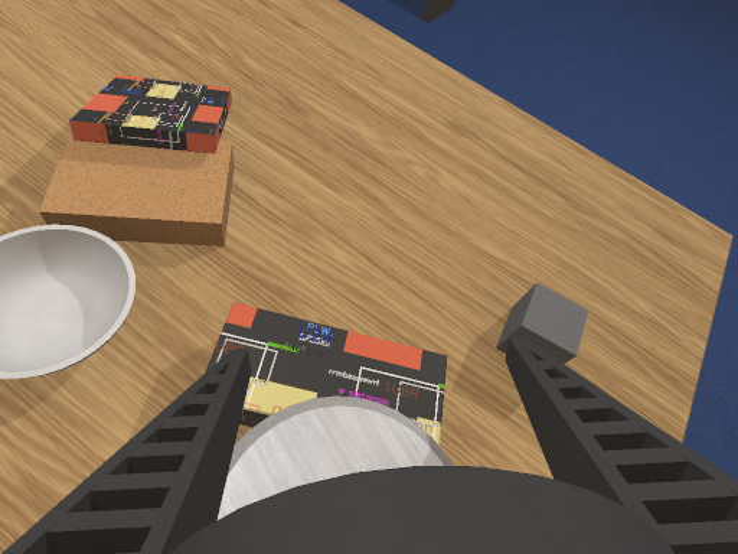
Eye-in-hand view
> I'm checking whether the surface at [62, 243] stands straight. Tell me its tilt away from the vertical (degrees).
30
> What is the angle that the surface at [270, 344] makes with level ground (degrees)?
0
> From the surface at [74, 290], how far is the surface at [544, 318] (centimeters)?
25.6
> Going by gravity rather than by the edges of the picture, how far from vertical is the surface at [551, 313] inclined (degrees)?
90
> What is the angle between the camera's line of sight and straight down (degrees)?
33
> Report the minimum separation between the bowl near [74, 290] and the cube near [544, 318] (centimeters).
20.2
